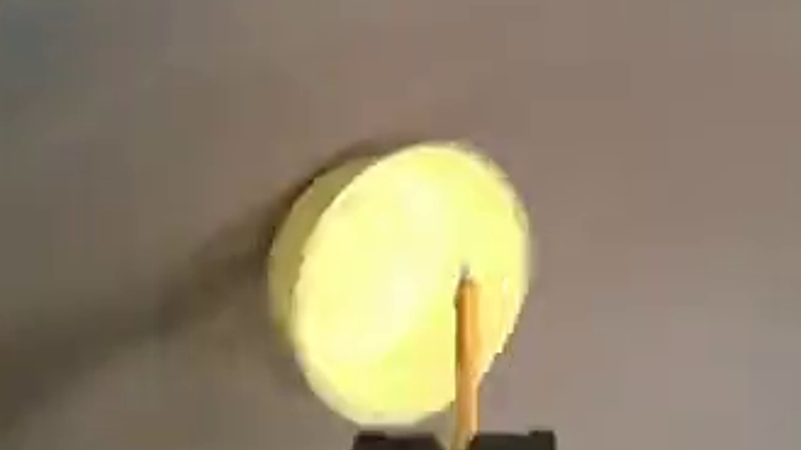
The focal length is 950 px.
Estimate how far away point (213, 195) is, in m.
0.37
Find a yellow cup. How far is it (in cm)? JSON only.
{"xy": [393, 283], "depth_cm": 43.5}
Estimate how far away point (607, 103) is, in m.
0.52
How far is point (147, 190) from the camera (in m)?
0.35
